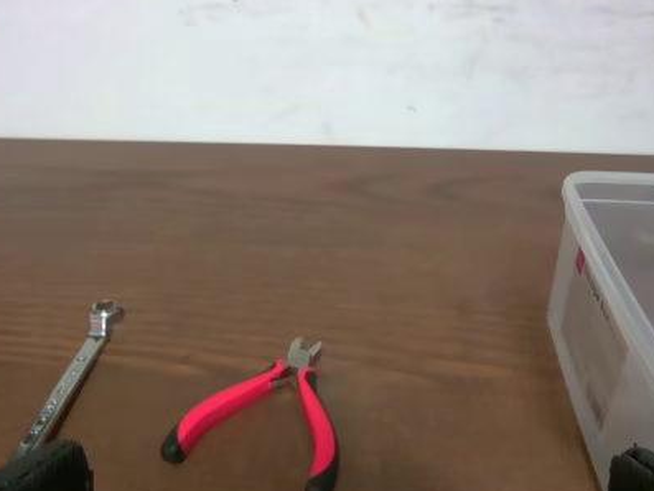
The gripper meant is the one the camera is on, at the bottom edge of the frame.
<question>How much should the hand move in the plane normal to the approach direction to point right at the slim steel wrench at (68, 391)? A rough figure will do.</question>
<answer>The gripper should go 16 cm left and 11 cm down.</answer>
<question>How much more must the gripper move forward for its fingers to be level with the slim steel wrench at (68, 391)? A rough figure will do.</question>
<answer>About 17 cm.</answer>
